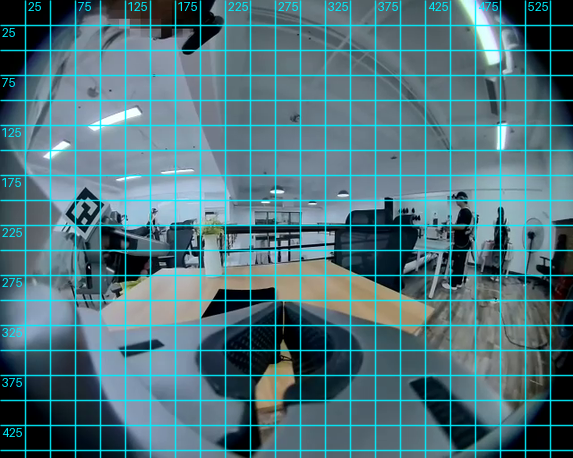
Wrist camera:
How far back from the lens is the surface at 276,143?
It's about 343.8 centimetres away.
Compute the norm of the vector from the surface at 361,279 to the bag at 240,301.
The distance is about 59.6 centimetres.
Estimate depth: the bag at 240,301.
The depth is 45.5 centimetres.
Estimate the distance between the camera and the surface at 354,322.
Depth: 6.8 centimetres.
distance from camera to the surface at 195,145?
318.0 centimetres, roughly.
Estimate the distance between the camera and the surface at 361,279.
Close to 64.3 centimetres.
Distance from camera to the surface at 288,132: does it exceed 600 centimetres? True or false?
false
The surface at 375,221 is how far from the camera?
Around 85.2 centimetres.
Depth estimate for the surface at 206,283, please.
About 59.5 centimetres from the camera.
